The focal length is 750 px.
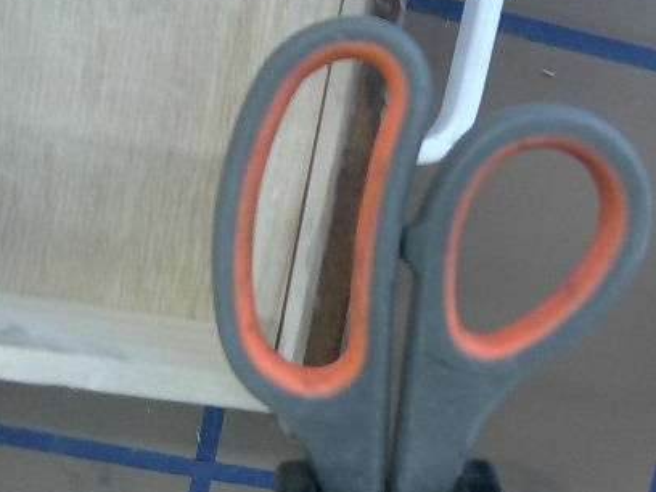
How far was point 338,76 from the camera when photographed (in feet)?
0.82

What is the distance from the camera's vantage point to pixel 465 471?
0.503 feet

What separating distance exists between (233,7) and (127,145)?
0.07m

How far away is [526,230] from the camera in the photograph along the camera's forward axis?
1.239 ft

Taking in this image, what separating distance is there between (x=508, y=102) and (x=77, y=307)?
0.733 feet

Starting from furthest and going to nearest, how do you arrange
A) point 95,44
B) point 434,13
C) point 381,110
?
point 434,13 > point 95,44 > point 381,110

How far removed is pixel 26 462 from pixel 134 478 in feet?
0.18

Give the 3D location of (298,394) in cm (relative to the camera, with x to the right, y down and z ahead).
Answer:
(-0.6, 2.8, 14.0)

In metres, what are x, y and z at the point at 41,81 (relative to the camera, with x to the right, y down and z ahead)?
(-0.118, -0.068, 0.306)

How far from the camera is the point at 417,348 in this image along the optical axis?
0.14 metres

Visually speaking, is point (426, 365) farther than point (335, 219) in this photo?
No

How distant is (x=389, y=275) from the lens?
0.453 feet

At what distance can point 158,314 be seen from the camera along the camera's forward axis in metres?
0.33

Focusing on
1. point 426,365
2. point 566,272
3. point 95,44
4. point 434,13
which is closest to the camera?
point 426,365

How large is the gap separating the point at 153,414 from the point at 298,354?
14.3cm

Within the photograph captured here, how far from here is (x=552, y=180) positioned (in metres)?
0.37

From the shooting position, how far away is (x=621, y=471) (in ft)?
1.33

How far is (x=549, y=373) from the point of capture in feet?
1.29

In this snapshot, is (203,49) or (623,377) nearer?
(203,49)

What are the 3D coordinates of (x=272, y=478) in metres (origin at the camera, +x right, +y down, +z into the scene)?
(-0.029, 0.120, 0.389)

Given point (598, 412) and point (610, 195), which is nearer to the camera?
point (610, 195)

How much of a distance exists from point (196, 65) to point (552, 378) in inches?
9.44

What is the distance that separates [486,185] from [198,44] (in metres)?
0.16
